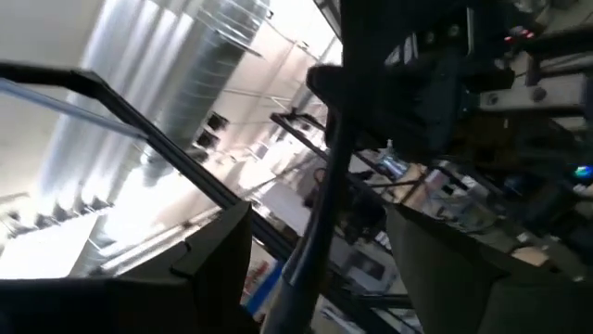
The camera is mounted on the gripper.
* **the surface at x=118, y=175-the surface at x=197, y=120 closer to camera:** The surface at x=118, y=175.
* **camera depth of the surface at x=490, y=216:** 7 feet.
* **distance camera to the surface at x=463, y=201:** 9 feet.
